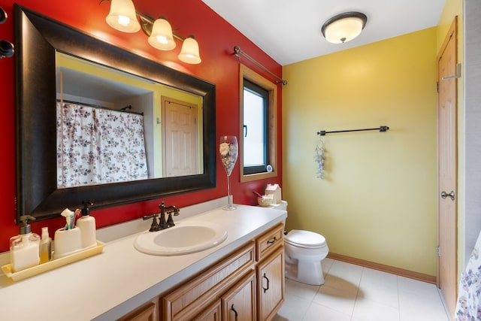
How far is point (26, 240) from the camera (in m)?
0.733
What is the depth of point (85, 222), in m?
0.885
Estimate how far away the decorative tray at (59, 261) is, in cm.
75.7
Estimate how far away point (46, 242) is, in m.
0.790
